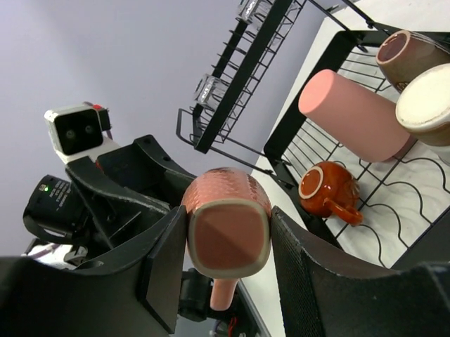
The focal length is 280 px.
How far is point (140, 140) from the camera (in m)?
0.277
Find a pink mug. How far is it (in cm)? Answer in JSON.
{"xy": [227, 203], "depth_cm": 14.0}
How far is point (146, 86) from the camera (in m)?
0.708
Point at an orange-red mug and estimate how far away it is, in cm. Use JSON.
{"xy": [328, 189], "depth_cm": 36.8}
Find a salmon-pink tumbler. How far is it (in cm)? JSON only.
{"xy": [355, 115], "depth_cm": 32.8}
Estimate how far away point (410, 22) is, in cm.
46.0
